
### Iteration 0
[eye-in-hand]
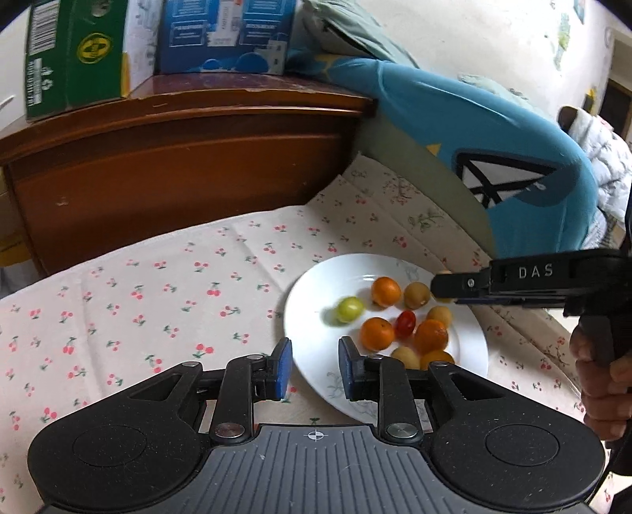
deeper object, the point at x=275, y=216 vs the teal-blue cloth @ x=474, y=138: the point at x=275, y=216
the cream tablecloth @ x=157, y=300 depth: 245mm

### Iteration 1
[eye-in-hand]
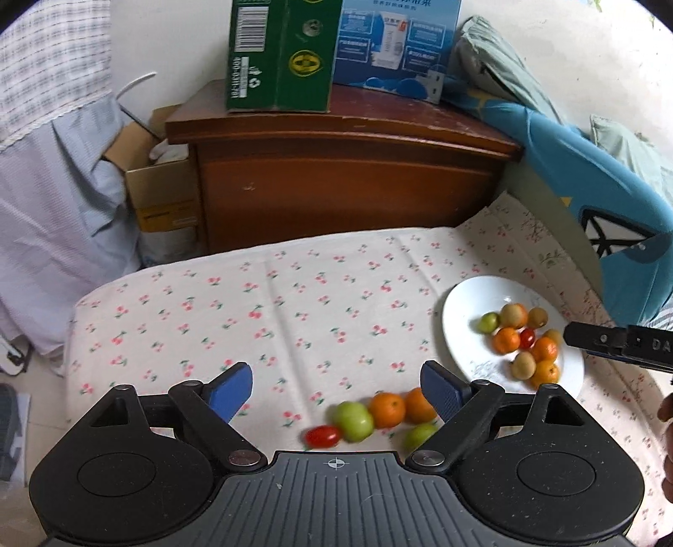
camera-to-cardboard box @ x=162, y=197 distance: 460mm
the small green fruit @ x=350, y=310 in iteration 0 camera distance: 256mm
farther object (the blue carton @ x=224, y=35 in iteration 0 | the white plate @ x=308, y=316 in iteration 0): the blue carton
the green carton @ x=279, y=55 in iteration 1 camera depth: 251mm
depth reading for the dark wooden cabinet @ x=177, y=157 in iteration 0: 279mm
